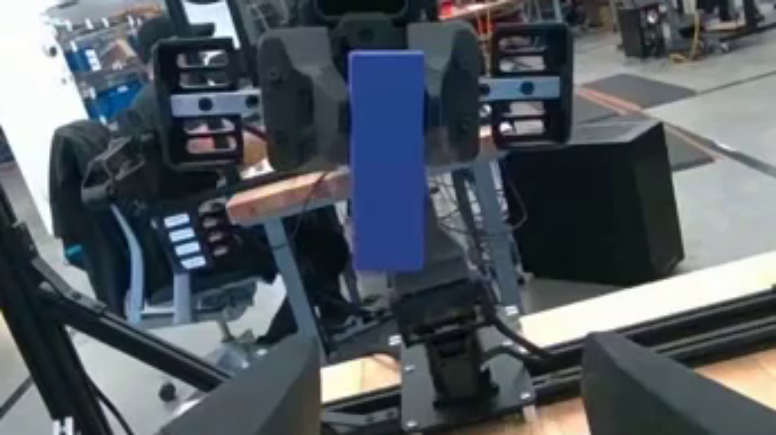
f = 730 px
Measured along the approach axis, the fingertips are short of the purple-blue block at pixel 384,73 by 0.137 m.
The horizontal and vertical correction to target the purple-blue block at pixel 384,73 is 0.014 m to the left and 0.023 m up.
